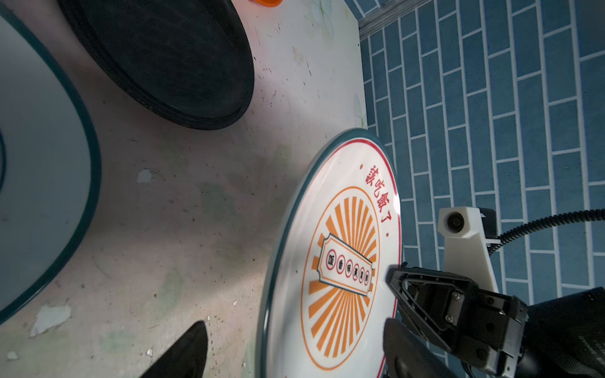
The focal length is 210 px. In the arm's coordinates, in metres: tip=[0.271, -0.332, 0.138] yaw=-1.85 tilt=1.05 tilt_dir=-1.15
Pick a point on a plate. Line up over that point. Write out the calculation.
Plate: at (328, 303)
Going straight down, the gripper lands at: (164, 288)
Offset right in the image ~ 0.044 m
Offset up in the image ~ 0.000 m
Image right, in the arm's axes = (cos(yaw), sin(yaw)) = (cos(-1.85), sin(-1.85)) = (-0.276, -0.961)
Image up, in the arm's axes = (-sin(yaw), cos(yaw)) = (0.961, -0.276)
Move = offset right * image right + offset up * image up = 0.044 * (-0.276, -0.961) + 0.000 * (0.961, -0.276) = (-0.012, -0.042) m
Goal = tip + move = (0.271, -0.332) + (-0.012, -0.042) = (0.259, -0.374) m
Distance to move = sqrt((-0.012)**2 + (-0.042)**2) = 0.044 m
Lined up to begin with (within 0.02 m)? 0.044 >= 0.02, so no
